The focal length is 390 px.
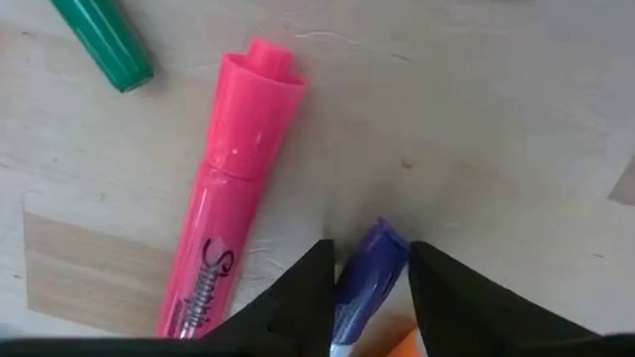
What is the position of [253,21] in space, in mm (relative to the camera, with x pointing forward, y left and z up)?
(88, 14, 35)

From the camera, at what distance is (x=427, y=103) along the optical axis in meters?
0.089

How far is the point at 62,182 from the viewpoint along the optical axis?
10.9cm

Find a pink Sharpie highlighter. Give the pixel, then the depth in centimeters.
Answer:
[227,195], 9.8 centimeters

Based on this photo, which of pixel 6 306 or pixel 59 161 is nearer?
pixel 59 161

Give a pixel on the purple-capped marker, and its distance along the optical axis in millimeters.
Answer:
(367,271), 99 millimeters

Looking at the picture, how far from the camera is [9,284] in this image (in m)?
0.124

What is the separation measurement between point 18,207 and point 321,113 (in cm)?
9.1

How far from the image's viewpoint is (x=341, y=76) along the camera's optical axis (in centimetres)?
9.0

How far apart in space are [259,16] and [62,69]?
0.168ft

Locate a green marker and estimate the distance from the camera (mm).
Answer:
[89,19], 87 mm

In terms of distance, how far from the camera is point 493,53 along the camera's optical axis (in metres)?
0.083

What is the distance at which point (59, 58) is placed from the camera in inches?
3.83

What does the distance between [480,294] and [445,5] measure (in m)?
0.059

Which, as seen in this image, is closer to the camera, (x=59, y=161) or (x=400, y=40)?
(x=400, y=40)

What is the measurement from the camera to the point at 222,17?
0.291 feet

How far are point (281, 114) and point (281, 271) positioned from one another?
0.146 feet

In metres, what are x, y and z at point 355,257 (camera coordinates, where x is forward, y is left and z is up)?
(0.101, -0.010, -0.020)

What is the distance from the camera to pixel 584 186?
0.090 metres
